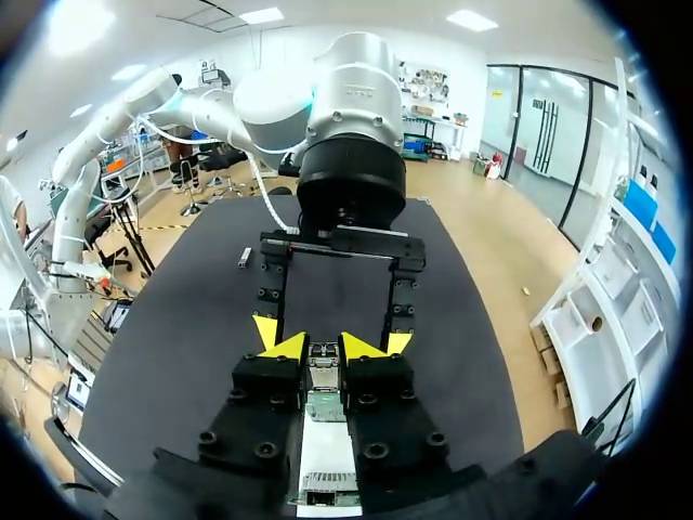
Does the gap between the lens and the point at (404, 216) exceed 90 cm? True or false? false
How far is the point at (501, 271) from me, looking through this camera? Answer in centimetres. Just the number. 143.1
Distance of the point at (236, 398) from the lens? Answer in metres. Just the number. 0.064
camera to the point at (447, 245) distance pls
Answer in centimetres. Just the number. 46.6
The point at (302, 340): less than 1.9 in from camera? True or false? false
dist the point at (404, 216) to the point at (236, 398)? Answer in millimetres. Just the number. 560
